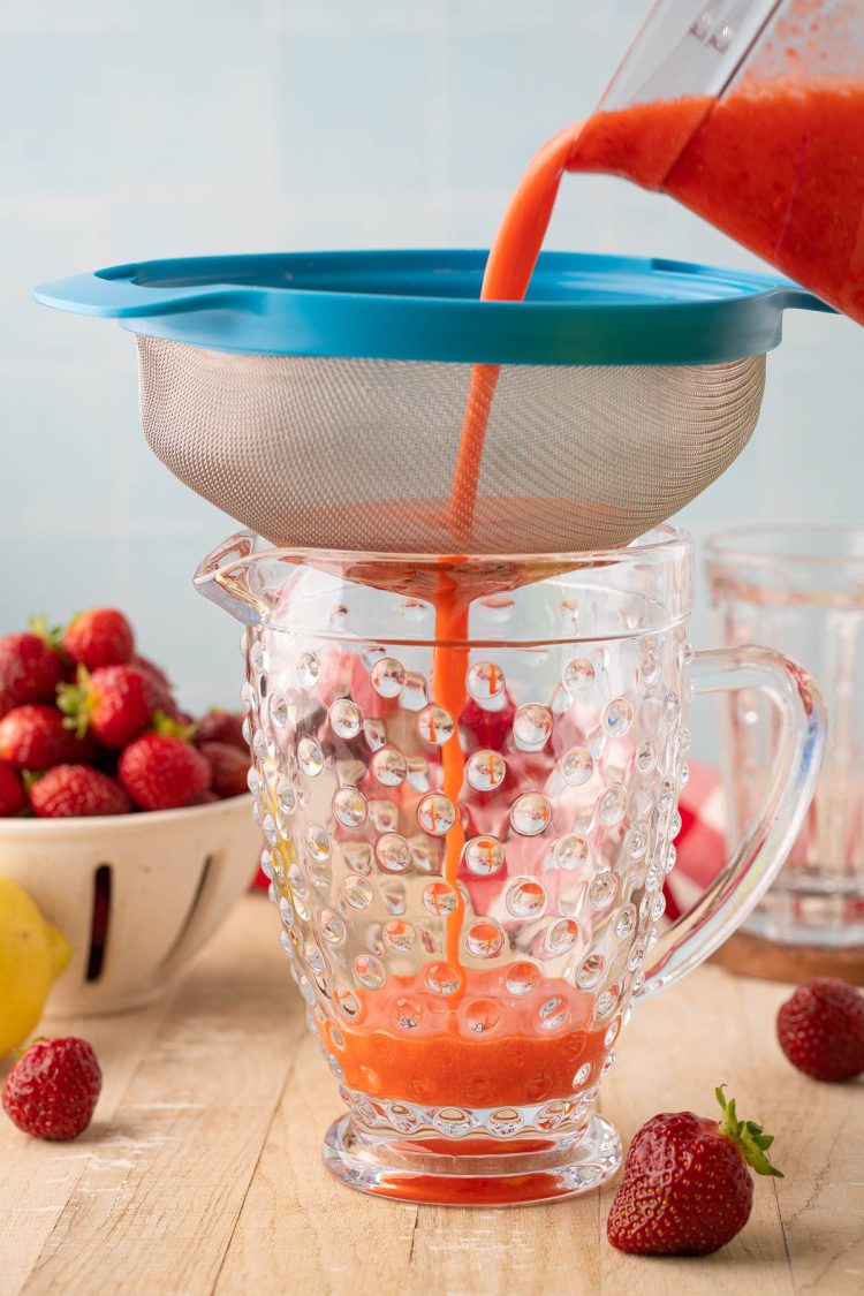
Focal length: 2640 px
- true width of the strawberry at [688, 1183] (centimeters): 4.2
- camera range to the strawberry at [688, 1183] (centimeters): 78.0
- approx. length of the fine mesh sieve at [399, 369] (centimeters): 21.4
